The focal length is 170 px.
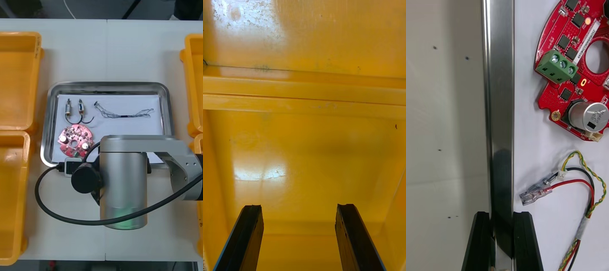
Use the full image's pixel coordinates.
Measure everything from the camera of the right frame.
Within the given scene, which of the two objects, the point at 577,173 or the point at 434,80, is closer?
the point at 434,80

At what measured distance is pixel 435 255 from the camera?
5.69 inches

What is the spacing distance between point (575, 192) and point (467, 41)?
0.155 m

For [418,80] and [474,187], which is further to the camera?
[474,187]

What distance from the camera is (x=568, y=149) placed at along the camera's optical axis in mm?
141

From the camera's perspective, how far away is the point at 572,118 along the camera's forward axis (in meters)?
0.129

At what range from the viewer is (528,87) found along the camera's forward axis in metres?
0.117

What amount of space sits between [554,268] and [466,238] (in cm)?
11.9

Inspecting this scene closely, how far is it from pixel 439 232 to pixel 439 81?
0.395 ft

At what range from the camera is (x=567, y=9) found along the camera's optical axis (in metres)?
0.107

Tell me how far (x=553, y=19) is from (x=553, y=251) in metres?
0.216

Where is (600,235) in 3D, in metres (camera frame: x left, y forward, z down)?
(-0.112, 0.191, 0.116)

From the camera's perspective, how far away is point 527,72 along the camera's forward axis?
0.114 metres

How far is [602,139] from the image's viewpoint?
148 millimetres

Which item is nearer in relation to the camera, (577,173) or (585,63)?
(585,63)

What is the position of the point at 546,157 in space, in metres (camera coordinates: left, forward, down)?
(-0.035, 0.139, 0.018)

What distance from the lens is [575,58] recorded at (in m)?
0.118
